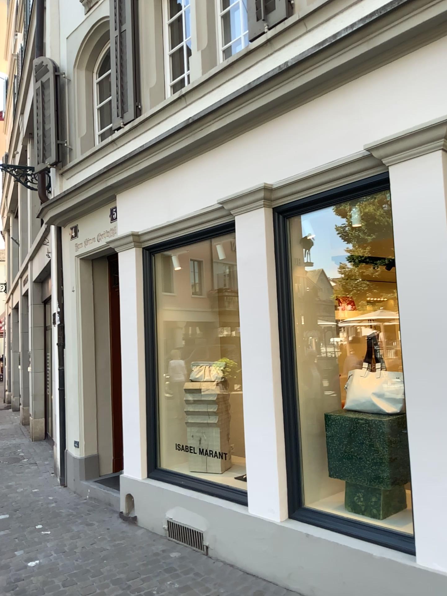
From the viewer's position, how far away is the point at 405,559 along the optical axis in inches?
106

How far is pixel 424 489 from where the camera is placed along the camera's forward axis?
2614 mm

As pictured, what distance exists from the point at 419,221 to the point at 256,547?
96.3 inches

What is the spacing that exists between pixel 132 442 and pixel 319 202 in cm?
293

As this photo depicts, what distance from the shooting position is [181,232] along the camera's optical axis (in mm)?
4343

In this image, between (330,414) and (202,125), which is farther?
(202,125)

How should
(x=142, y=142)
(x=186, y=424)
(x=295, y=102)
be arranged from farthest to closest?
1. (x=186, y=424)
2. (x=142, y=142)
3. (x=295, y=102)

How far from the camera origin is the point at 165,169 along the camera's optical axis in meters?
4.47

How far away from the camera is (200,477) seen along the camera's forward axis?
14.4 feet

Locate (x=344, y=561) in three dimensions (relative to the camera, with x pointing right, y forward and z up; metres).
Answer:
(0.71, 2.93, -1.55)

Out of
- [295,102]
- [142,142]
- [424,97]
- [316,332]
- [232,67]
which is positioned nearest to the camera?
[424,97]

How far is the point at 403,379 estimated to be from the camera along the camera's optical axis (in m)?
2.96

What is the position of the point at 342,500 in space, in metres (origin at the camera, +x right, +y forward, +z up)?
(0.81, 3.39, -1.39)

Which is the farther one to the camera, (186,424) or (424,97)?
(186,424)

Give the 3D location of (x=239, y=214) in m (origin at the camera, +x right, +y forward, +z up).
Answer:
(0.12, 3.74, 0.63)

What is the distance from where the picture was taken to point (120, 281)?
4962 millimetres

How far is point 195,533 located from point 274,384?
150 cm

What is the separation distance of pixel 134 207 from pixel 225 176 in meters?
1.31

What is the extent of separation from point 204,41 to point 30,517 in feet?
15.6

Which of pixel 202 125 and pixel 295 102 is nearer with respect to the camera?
pixel 295 102

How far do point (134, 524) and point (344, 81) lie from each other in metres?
4.05

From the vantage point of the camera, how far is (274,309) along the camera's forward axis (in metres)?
3.53

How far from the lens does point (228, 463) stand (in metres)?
4.38
